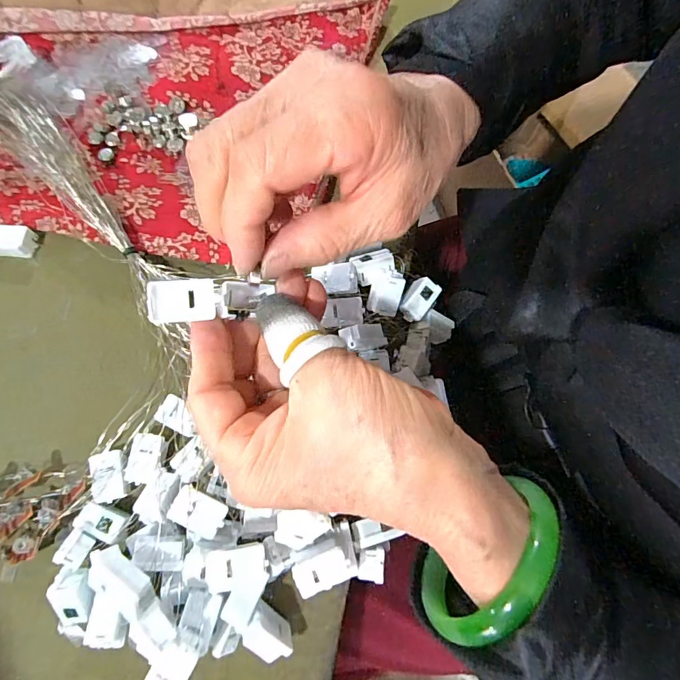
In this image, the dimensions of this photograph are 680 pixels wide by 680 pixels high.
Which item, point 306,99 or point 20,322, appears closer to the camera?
point 306,99

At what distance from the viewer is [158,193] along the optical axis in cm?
28.4

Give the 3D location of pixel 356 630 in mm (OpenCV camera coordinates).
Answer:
(10, 186, 275)

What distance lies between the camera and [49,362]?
262 mm

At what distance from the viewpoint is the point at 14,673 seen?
0.23 meters

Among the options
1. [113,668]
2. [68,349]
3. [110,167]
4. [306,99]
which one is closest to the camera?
[306,99]

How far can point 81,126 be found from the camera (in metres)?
0.30

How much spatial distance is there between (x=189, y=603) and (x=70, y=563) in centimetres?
6.7

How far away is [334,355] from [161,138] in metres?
0.23

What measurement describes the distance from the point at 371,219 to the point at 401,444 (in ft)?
0.28

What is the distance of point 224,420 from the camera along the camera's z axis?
0.16 m

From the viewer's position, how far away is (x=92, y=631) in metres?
0.21

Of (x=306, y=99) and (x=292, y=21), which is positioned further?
(x=292, y=21)

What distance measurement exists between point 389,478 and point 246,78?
0.30 meters

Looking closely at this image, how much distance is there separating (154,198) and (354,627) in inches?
12.15

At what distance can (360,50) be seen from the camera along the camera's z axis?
0.32 m

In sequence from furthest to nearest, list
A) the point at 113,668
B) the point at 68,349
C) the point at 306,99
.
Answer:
the point at 68,349 → the point at 113,668 → the point at 306,99

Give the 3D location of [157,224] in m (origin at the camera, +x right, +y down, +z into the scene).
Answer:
(-0.120, -0.075, 0.276)

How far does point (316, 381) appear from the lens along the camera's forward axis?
15.3cm

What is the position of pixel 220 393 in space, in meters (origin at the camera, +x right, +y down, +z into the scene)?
(-0.049, 0.022, 0.173)

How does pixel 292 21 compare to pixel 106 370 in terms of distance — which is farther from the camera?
pixel 292 21

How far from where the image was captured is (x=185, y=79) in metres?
0.30

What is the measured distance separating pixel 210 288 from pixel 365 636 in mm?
244
